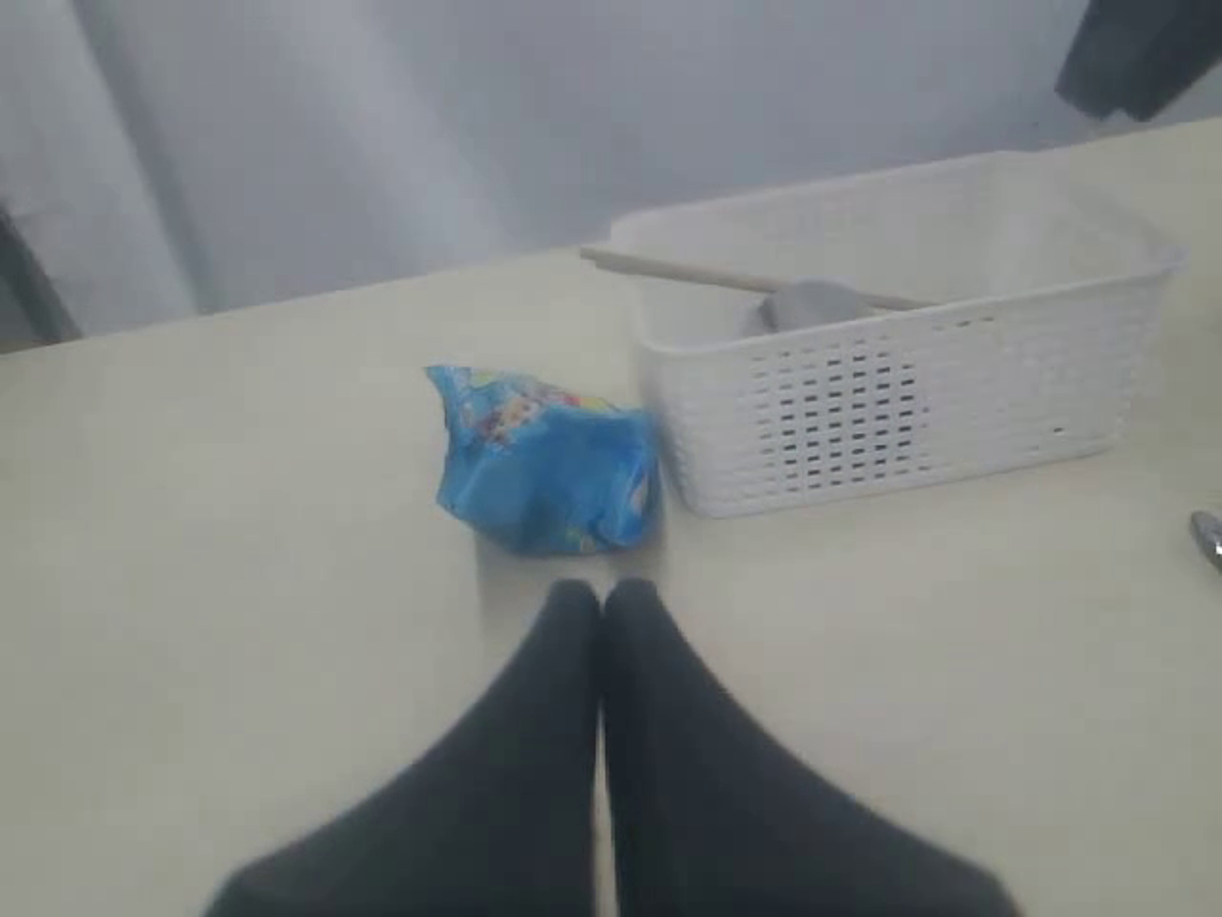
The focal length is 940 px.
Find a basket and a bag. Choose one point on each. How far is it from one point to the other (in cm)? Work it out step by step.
Basket: pixel (917, 392), depth: about 39.1 cm
Bag: pixel (548, 463), depth: about 37.1 cm
Difference in the image plane: about 15.4 cm
Depth difference = 39.1 - 37.1 = 2.0 cm
Distance = sqrt(difference in the image plane^2 + depth difference^2) = sqrt(15.4^2 + 2.0^2) = 15.5 cm
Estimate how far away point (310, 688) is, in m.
0.38
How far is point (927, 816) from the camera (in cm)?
29.4
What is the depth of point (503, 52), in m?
0.74
